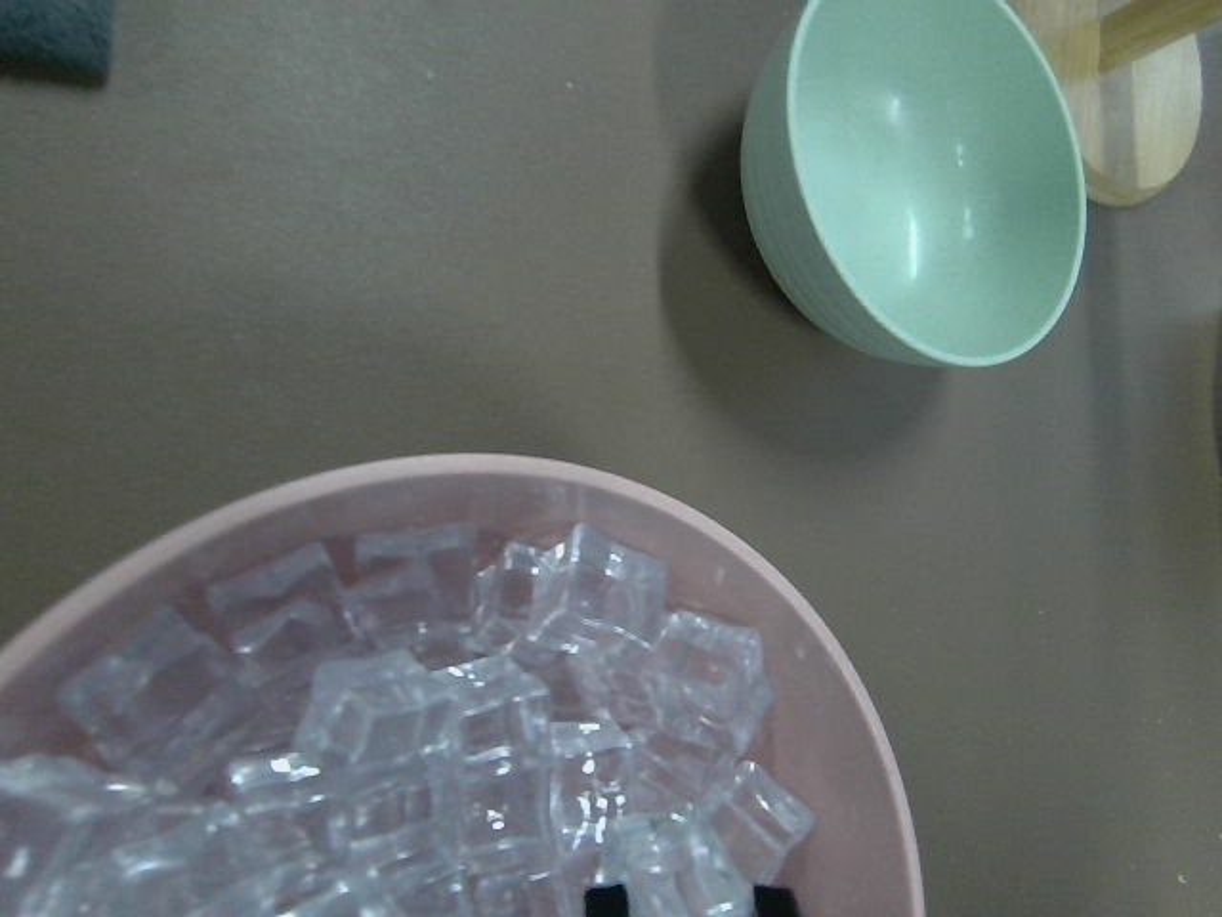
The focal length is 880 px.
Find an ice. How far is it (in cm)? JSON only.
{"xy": [760, 820], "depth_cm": 21.0}
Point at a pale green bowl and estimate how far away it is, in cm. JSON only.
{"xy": [913, 191], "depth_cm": 34.1}
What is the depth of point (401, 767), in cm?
19.0
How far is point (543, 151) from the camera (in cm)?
27.7
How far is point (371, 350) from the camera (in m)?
0.25
